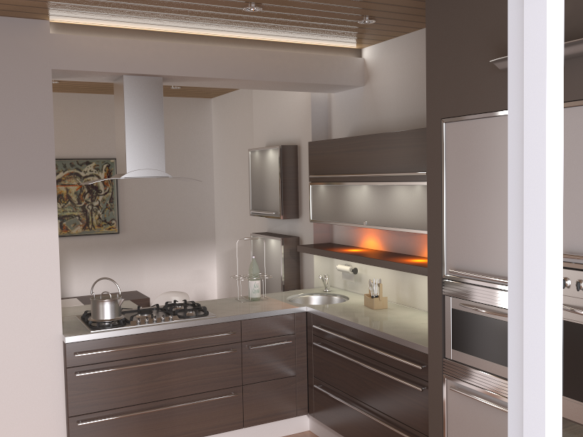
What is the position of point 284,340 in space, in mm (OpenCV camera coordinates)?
(-51, 820, 4249)

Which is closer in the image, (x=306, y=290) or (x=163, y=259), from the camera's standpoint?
(x=306, y=290)

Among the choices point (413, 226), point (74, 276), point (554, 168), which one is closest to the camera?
point (554, 168)

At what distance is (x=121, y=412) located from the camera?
3.73m

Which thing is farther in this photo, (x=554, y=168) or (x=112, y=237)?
(x=112, y=237)

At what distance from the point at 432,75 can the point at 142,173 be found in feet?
6.02

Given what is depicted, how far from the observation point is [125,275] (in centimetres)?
673

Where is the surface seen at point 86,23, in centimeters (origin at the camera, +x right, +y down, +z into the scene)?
(-118, -113, 361)

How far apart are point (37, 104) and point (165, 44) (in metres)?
0.85

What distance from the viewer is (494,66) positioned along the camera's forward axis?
2.73m

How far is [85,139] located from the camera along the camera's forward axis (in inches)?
254

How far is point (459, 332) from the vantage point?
299cm

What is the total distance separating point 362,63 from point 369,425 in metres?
2.46

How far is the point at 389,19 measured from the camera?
373cm

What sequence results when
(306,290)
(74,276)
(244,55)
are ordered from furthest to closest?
(74,276) → (306,290) → (244,55)

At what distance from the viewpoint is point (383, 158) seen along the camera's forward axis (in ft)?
12.8

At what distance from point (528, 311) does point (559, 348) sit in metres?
0.04

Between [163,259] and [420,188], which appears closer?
[420,188]

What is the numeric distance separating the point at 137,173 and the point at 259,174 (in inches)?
67.3

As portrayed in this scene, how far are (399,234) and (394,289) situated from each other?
0.39 metres

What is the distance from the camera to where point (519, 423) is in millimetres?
572

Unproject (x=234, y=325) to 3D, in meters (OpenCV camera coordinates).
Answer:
(-0.37, 0.69, 4.07)

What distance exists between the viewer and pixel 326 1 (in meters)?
3.30
